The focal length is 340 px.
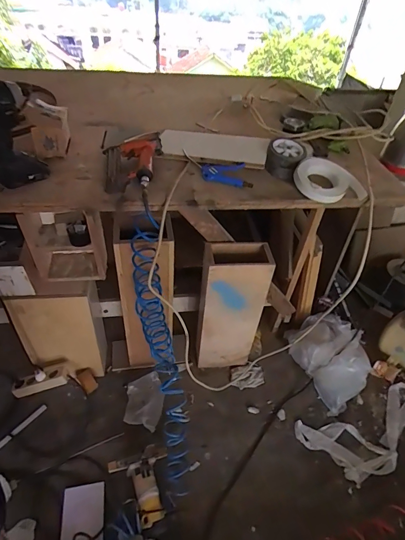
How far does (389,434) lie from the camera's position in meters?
1.312

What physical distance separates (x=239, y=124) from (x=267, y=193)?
54.6cm

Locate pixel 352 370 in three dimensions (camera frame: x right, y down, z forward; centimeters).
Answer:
(60.2, 40.5, 136.9)

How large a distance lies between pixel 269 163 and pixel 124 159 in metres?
0.438

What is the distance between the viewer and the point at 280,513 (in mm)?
1107

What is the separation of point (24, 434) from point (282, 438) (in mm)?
953

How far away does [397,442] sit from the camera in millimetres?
1292

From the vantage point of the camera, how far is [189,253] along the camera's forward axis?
215.9cm

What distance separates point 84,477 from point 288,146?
1264mm

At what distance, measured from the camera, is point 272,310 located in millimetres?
1612

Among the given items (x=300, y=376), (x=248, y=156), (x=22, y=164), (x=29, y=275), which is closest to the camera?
(x=22, y=164)

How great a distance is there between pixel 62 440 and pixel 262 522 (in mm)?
733

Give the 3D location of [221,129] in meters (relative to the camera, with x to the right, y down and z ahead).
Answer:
(0.076, -0.552, 1.331)

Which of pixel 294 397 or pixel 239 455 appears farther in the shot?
pixel 294 397

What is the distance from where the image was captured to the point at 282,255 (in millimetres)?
1445

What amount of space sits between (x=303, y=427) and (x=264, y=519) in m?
0.348

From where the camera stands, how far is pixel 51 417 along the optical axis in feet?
4.221

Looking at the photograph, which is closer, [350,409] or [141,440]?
[141,440]

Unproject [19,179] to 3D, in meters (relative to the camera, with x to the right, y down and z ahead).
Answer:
(-0.494, -0.244, 0.916)

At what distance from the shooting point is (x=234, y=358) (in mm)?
1466

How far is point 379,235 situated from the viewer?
1904 millimetres

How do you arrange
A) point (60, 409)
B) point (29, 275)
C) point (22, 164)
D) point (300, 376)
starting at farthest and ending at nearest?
point (300, 376)
point (60, 409)
point (29, 275)
point (22, 164)

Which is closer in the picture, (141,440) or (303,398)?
(141,440)
